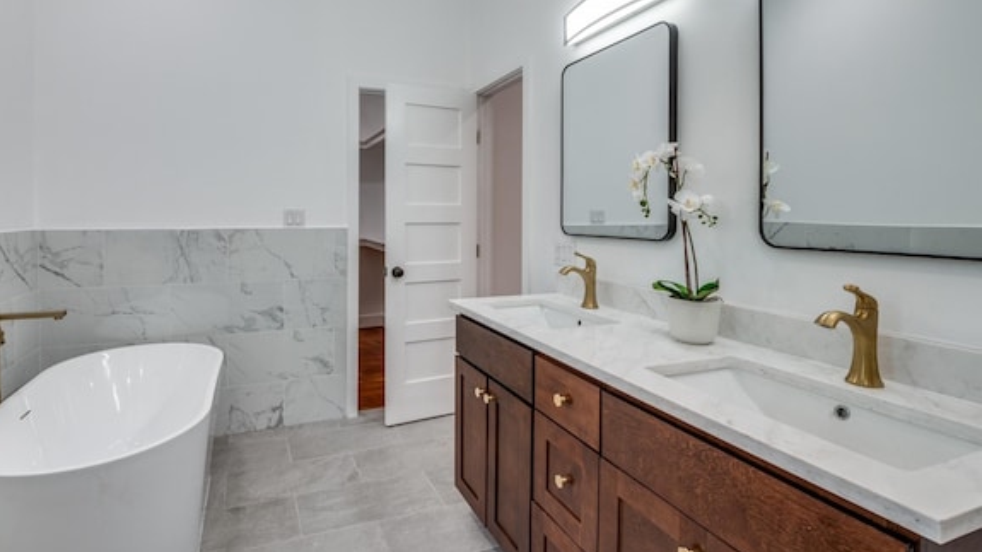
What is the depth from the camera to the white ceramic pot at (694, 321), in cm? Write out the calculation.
Edge pixels: (667, 320), (720, 320)
Real span across the view: about 15.0 cm
Apparent span = 720 - 667 = 53 px
Focal length: about 510 px
Depth = focal length * real span / apparent span = 510 * 15.0 / 53 = 144.3 cm
